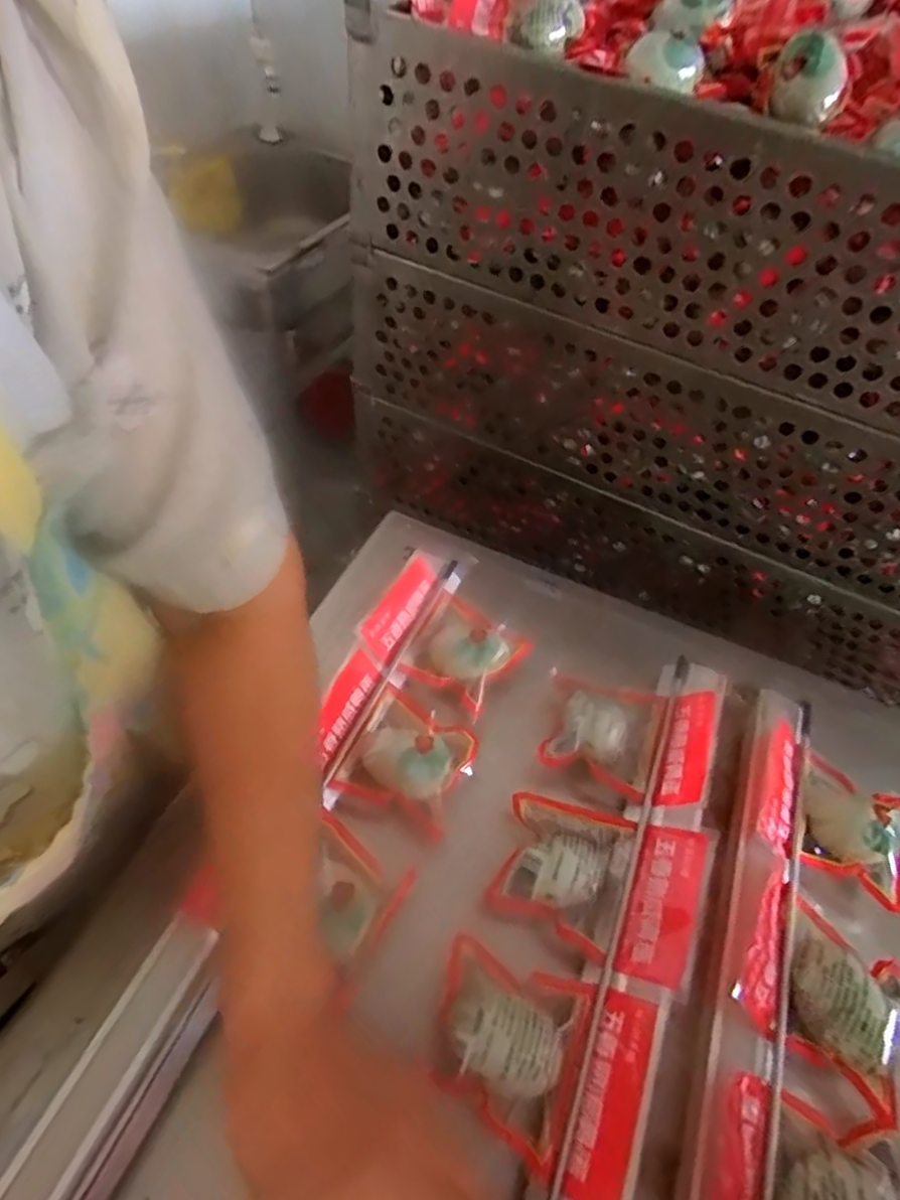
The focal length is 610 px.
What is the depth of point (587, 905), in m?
0.354
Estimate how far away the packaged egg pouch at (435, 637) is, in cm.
47.3
